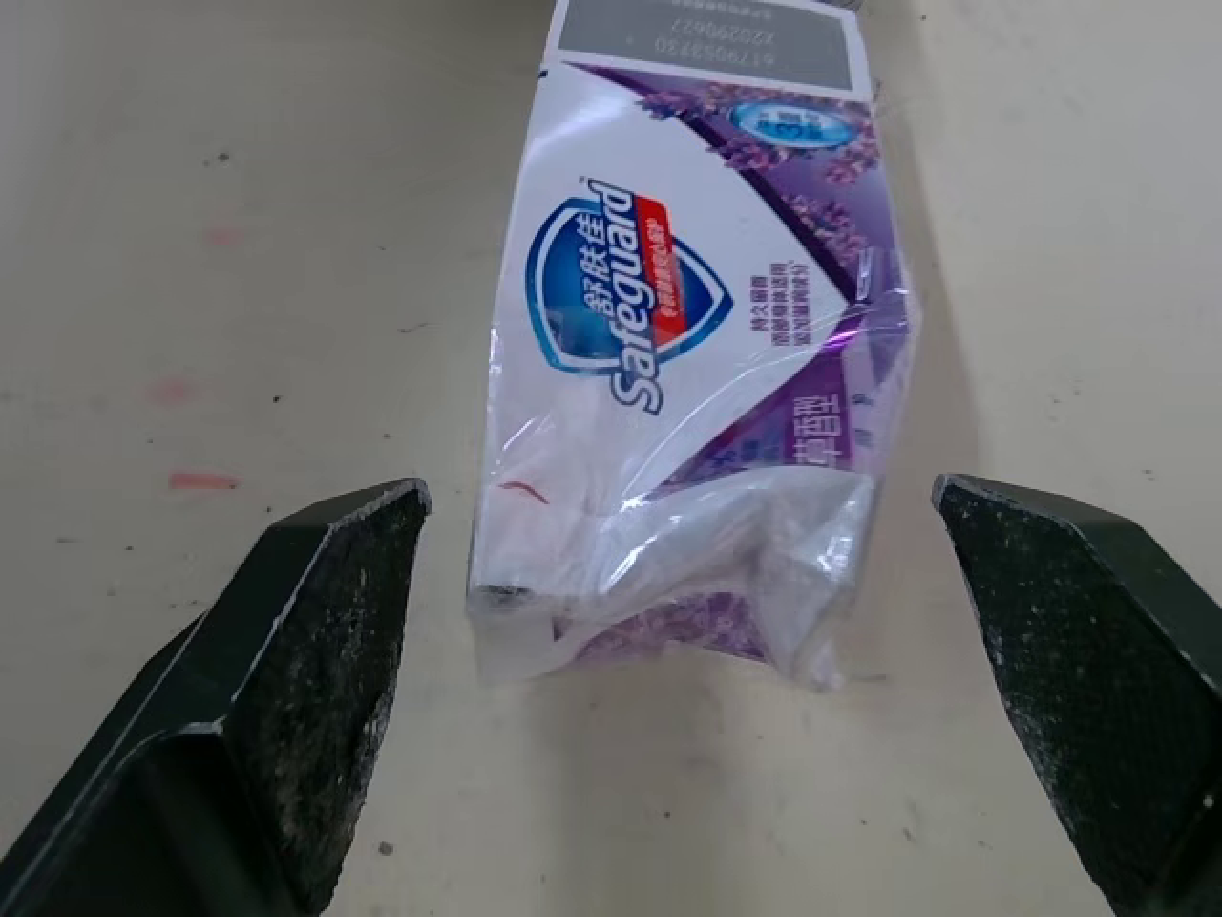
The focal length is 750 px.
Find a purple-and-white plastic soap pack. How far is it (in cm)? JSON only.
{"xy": [707, 316], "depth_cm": 10.8}
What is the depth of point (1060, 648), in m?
0.076
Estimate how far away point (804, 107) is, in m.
0.128
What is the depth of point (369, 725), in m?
0.080
